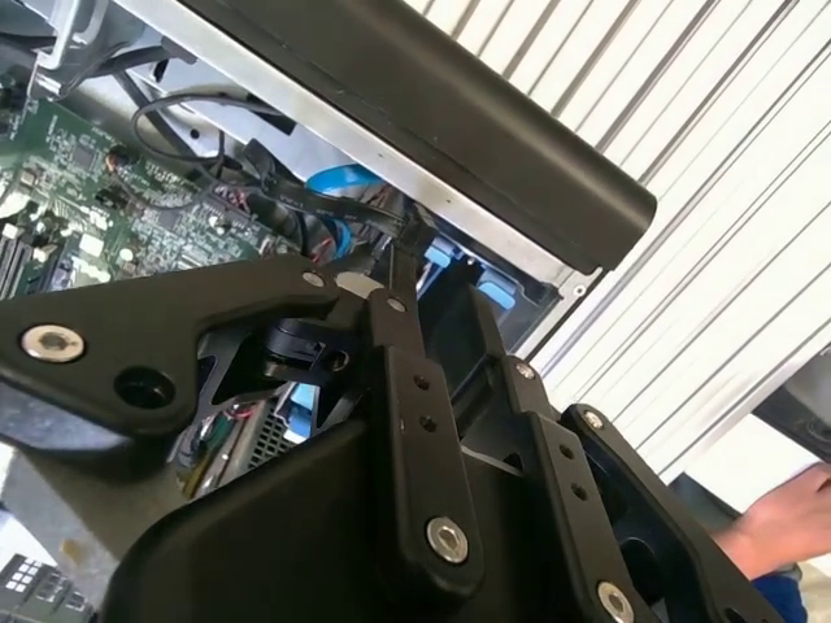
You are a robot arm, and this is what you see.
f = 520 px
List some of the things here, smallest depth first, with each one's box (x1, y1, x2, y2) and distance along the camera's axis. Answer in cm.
black cable: [262, 177, 404, 236], 15.4 cm
blue cable: [306, 164, 383, 195], 18.3 cm
black cable: [90, 45, 171, 78], 20.4 cm
black cable: [131, 93, 284, 161], 22.4 cm
blue cable: [335, 221, 353, 258], 25.1 cm
black cable: [109, 166, 216, 212], 32.3 cm
green circuit board: [0, 100, 296, 300], 33.2 cm
black cable: [295, 213, 312, 257], 33.3 cm

